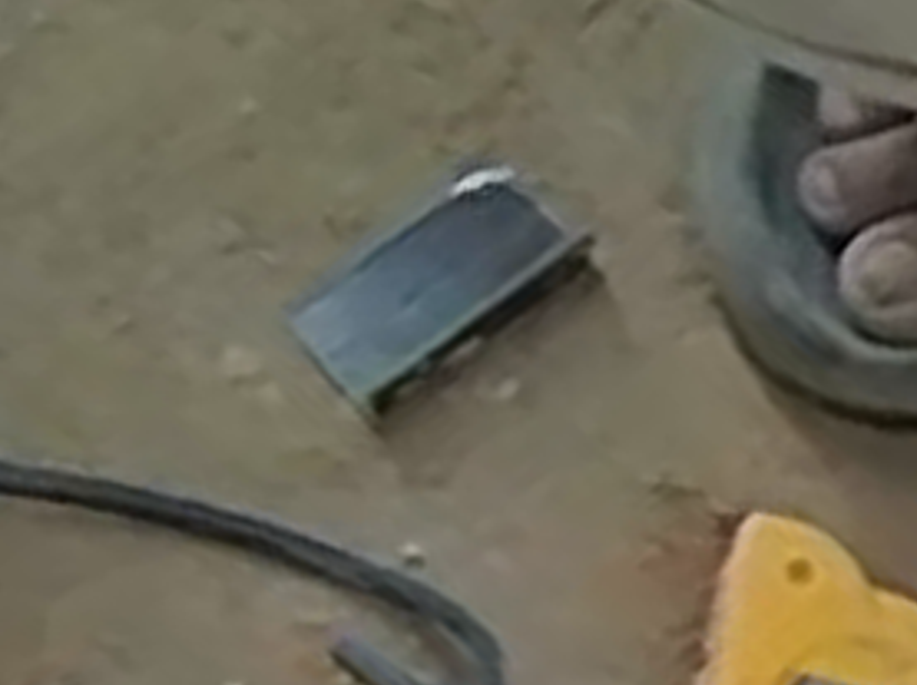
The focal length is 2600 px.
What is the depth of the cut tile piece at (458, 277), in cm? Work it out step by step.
Opposite edges: (322, 374), (544, 202)
True size ≈ 6.4 cm
Size in the image = √((544 − 322)² + (374 − 202)²) = 281 px
Distance from the camera = focal length × true size ÷ size in the image = 2600 × 6.4 ÷ 281 = 59.2 cm
